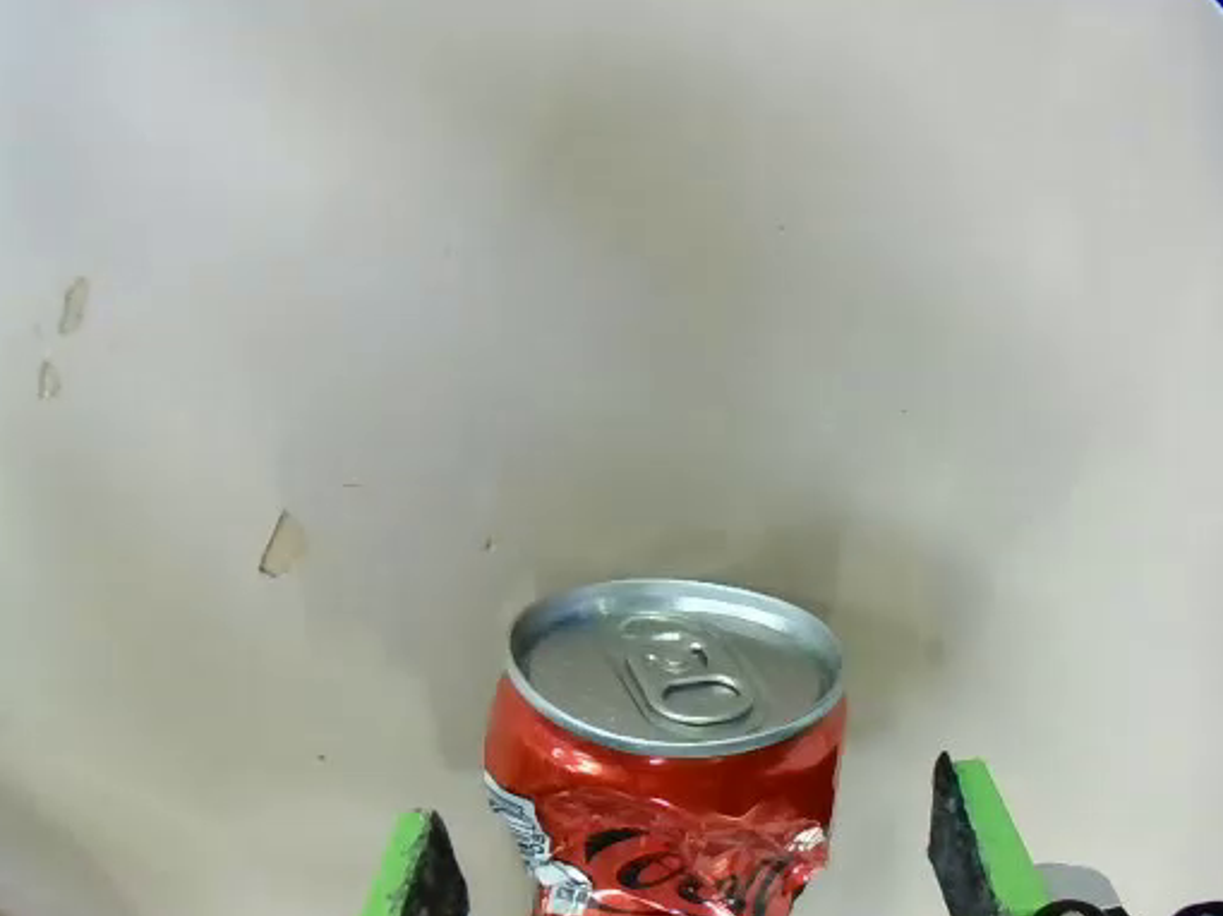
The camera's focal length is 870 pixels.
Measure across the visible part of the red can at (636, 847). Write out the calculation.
Real size ≈ 4.6 cm
Edge pixels: (521, 856), (828, 834)
Size in pixels = √((828 − 521)² + (856 − 834)²) = 308 px
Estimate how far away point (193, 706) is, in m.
0.150
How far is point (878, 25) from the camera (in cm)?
11.9
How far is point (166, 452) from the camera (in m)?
0.132
